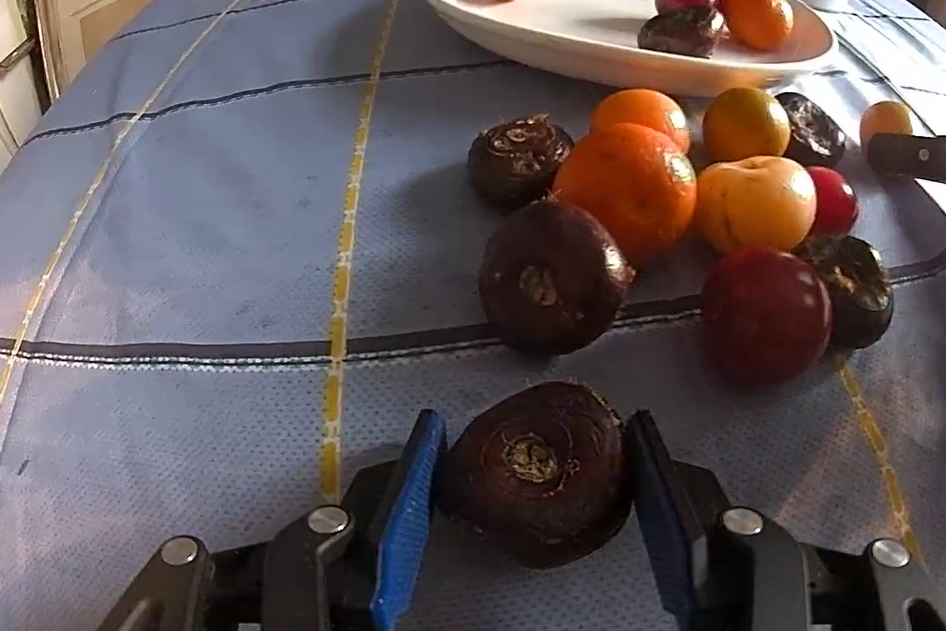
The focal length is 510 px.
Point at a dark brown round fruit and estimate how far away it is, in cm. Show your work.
Pixel: (552, 282)
Opposite edges: (509, 217), (590, 342)
Size in pixels = sqrt((590 - 509)**2 + (342 - 217)**2) = 149 px
Real size ~ 3.9 cm
Distance = focal length * real size / size in pixels = 510 * 3.9 / 149 = 13.3 cm
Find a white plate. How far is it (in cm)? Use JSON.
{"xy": [575, 24], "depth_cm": 27.8}
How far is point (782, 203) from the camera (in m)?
0.147
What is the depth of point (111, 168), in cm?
19.7
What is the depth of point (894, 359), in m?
0.147
